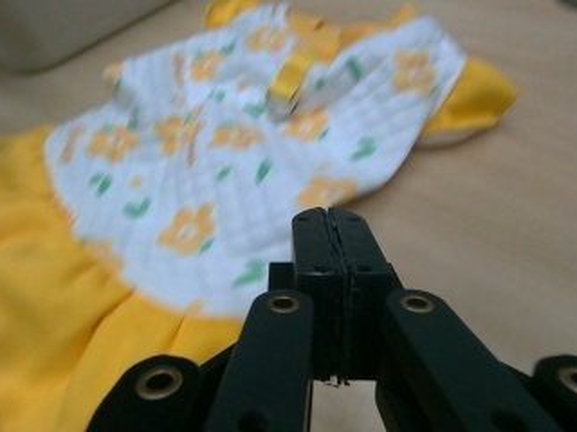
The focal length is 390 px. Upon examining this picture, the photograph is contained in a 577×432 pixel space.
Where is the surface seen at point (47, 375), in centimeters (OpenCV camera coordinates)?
(-9.4, 6.2, 15.2)

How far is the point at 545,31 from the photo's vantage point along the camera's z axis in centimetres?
27.8

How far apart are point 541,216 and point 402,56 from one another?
119 mm

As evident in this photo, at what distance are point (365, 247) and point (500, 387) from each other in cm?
4.1

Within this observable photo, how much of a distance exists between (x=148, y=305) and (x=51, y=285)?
1.54 inches

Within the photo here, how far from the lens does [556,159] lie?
0.20 m

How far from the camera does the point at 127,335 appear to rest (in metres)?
0.15

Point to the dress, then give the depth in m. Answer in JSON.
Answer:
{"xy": [253, 135], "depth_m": 0.219}

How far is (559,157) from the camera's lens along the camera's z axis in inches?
7.99

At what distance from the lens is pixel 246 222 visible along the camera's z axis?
0.593 feet

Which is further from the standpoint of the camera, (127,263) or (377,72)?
(377,72)

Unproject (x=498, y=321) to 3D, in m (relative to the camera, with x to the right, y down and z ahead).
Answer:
(0.083, 0.042, 0.154)

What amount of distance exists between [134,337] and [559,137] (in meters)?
0.24

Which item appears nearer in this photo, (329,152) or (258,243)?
(258,243)

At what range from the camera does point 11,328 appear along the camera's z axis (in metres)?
0.15

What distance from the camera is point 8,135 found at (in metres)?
0.27

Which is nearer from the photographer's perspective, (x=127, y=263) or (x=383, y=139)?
(x=127, y=263)

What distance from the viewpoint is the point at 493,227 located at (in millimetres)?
181
